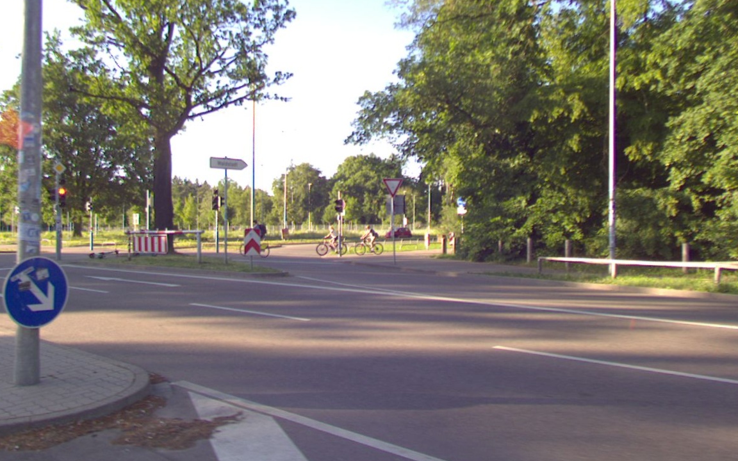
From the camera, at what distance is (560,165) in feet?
73.8

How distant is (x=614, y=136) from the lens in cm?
2018

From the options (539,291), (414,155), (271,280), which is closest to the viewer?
(539,291)

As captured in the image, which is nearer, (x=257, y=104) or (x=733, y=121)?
(x=733, y=121)

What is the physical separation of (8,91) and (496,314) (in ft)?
242

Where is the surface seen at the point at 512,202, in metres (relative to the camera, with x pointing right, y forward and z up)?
(5.32, 24.39, 1.04)

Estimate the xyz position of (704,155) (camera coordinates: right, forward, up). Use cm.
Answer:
(1005, 2004, 222)

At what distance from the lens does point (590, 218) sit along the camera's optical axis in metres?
23.1

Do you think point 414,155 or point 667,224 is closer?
point 667,224

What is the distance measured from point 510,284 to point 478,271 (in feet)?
13.9

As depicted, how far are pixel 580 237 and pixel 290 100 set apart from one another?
51.4 feet

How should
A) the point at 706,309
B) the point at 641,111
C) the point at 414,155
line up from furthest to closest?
the point at 414,155 > the point at 641,111 > the point at 706,309

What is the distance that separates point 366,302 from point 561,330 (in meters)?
4.20

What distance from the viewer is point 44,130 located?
6496 cm

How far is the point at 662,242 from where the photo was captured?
20513 mm

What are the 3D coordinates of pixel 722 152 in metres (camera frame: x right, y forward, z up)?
(10.84, 20.52, 2.37)

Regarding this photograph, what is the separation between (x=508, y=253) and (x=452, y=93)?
21.0 feet

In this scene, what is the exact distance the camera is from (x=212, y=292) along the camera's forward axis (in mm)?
13353

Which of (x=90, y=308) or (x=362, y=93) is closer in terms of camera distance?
(x=90, y=308)

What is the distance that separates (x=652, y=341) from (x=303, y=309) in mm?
5368

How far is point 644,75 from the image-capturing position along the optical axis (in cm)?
2167

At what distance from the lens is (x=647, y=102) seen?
2247 centimetres

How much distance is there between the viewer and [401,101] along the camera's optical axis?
22.4 metres
